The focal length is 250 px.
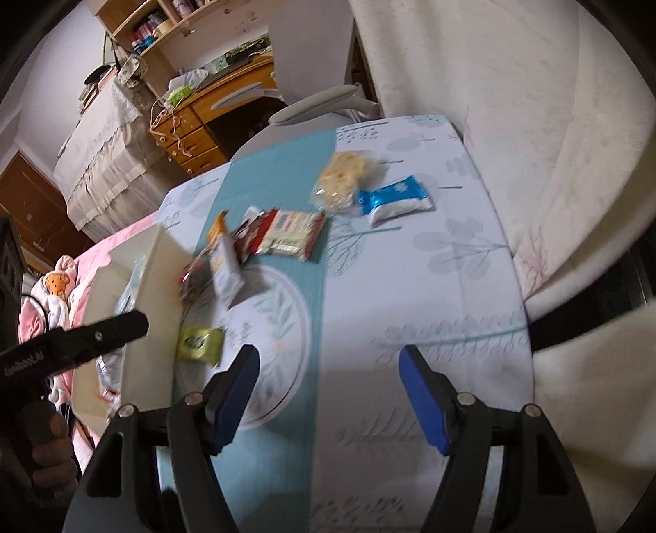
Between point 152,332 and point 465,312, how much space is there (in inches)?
13.93

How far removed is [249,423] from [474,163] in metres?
0.428

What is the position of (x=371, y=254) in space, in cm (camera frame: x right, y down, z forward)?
(4.5, -3.0, 26.8)

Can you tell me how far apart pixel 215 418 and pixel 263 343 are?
0.653 feet

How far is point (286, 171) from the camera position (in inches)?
14.92

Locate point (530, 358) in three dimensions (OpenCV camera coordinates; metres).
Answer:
(0.187, 0.071, 0.171)

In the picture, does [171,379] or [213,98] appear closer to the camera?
[171,379]

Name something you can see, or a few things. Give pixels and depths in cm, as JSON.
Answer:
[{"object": "blue packet", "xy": [396, 201], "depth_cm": 26.5}, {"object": "green packet", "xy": [199, 342], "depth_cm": 26.6}, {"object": "teal-and-white leafy cloth", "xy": [431, 287], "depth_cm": 23.2}]

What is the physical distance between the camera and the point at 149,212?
143.1 cm

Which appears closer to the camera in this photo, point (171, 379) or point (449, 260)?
point (449, 260)

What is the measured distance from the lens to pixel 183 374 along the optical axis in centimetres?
27.6

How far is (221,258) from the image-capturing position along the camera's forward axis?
292 mm

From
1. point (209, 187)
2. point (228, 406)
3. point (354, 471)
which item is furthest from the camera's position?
point (209, 187)

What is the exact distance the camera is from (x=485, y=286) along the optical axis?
0.214 metres

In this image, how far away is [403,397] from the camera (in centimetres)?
19.8

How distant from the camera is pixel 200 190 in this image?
17.99 inches

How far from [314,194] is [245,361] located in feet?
0.806

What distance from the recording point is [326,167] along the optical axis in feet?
1.024
